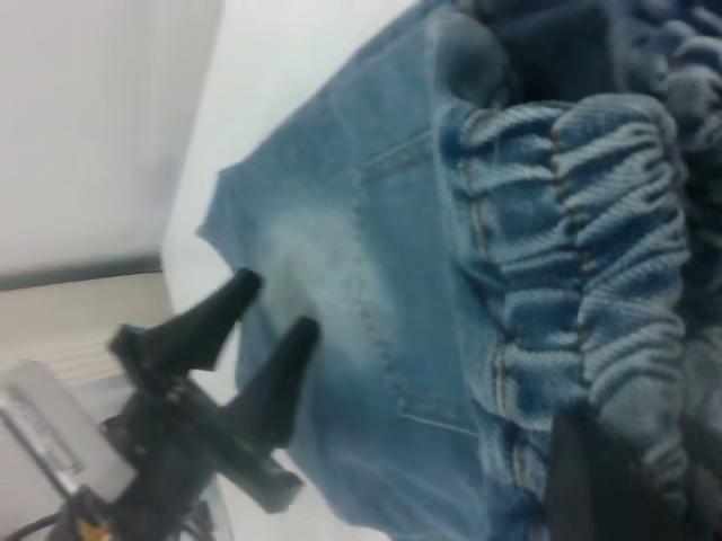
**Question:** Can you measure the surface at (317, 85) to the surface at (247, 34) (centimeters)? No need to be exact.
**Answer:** 11 cm

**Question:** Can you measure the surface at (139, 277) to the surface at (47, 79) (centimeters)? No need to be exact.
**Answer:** 51 cm

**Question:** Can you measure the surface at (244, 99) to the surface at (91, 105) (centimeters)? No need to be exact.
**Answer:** 25 cm

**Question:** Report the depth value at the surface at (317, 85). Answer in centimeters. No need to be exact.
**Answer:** 37 cm

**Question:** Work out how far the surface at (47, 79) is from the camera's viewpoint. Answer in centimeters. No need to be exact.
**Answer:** 61 cm

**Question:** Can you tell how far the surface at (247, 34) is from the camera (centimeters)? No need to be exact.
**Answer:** 46 cm

